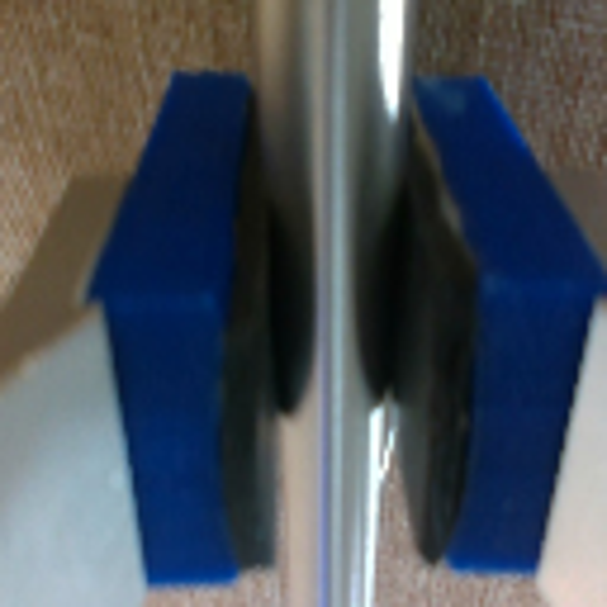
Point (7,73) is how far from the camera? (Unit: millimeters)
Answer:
234
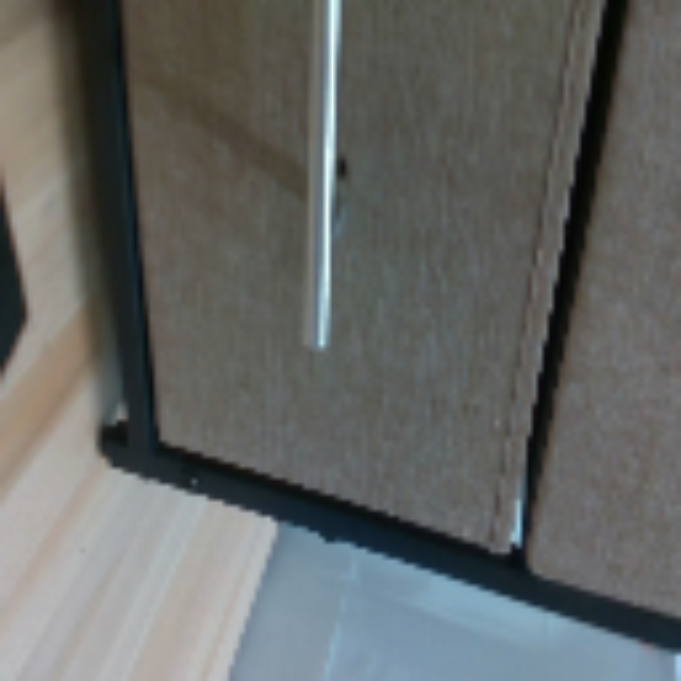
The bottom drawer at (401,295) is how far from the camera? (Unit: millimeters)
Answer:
309
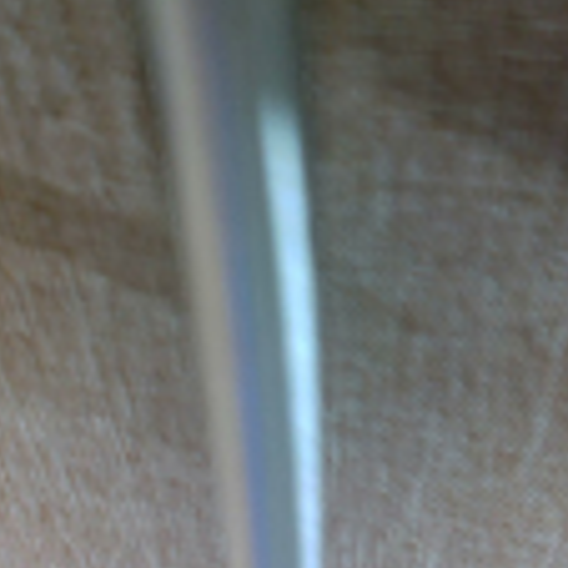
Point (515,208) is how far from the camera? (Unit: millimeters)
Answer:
87
